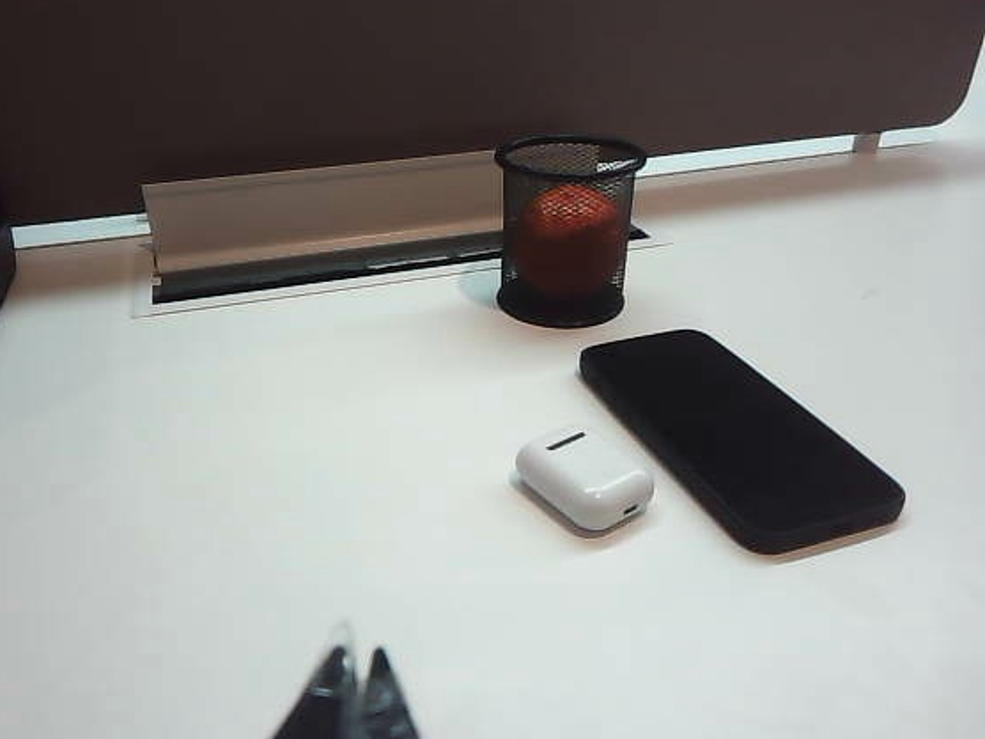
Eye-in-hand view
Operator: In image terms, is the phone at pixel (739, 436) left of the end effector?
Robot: nope
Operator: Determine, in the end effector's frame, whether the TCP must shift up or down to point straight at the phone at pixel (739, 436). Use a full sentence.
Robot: In the gripper's frame, the vertical direction toward the phone at pixel (739, 436) is down.
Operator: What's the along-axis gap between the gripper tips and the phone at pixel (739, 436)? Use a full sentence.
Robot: The remaining forward travel before the fingers are even with the phone at pixel (739, 436) is 0.25 meters.
